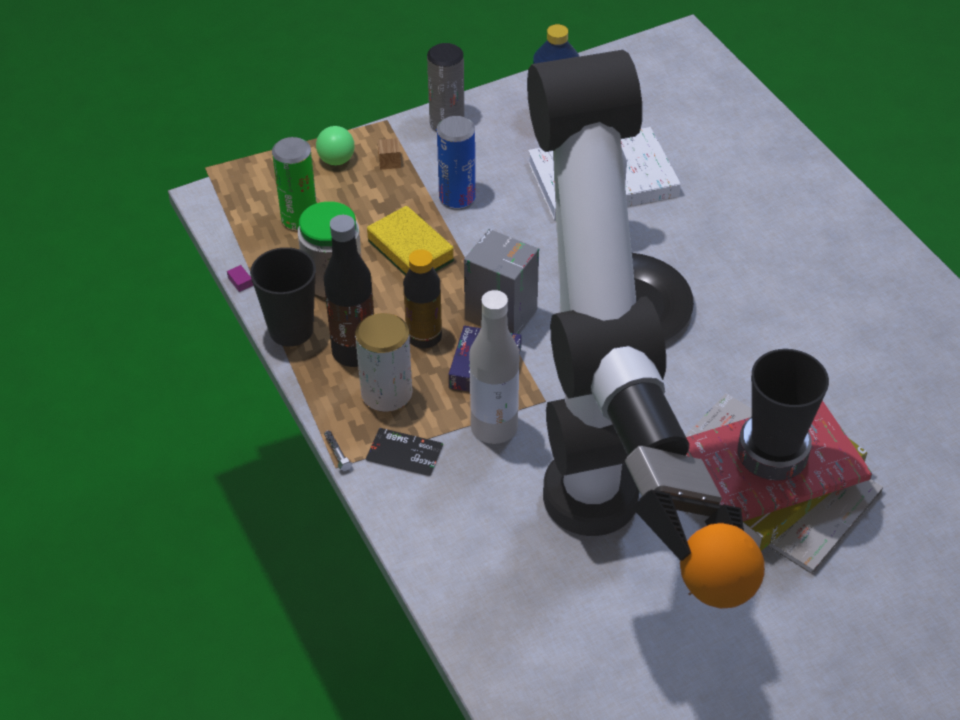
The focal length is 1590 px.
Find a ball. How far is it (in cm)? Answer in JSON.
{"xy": [335, 145], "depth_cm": 229.9}
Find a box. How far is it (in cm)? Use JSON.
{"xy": [502, 274], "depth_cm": 202.8}
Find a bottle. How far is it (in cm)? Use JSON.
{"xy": [494, 374], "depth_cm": 189.5}
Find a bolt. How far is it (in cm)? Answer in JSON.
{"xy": [338, 452], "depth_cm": 197.1}
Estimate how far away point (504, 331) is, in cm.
186.7
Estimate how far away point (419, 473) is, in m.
1.96
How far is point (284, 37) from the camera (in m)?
3.73
